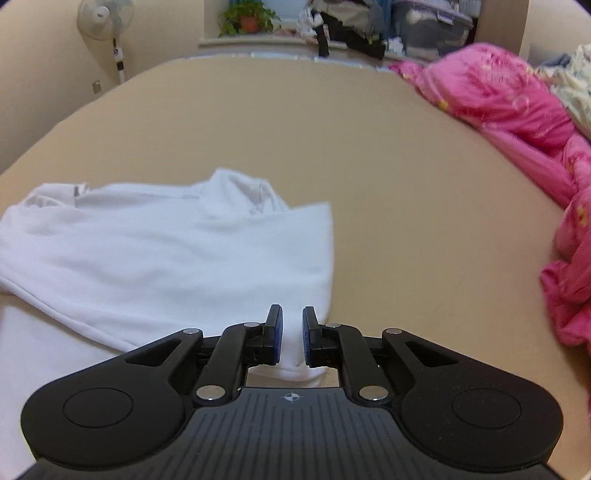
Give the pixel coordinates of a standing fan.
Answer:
(107, 22)

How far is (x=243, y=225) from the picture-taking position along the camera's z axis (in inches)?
8.92

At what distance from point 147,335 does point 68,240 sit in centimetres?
17.5

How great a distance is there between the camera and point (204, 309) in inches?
7.06

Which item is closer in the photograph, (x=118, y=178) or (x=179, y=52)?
(x=118, y=178)

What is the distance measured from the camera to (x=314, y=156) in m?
0.39

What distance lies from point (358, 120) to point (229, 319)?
501 millimetres

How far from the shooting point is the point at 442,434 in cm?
4.0

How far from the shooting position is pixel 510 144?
548mm

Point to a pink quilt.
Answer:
(517, 122)

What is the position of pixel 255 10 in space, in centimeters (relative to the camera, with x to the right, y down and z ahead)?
(-25.9, -172.8, 148.5)

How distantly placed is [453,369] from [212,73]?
0.96 metres

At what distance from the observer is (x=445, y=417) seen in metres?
0.04

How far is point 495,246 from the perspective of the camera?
0.980 feet

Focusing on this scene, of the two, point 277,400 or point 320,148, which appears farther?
point 320,148

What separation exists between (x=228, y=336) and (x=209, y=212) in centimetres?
19.4

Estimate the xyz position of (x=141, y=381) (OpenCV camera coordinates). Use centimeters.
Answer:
(-3.7, 3.3, 5.6)

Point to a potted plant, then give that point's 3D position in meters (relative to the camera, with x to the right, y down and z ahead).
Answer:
(247, 18), at (-0.315, -1.668, 1.514)

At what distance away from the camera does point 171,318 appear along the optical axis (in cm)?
17.4

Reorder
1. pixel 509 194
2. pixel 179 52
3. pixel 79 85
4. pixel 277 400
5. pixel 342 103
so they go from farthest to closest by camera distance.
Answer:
pixel 179 52
pixel 79 85
pixel 342 103
pixel 509 194
pixel 277 400
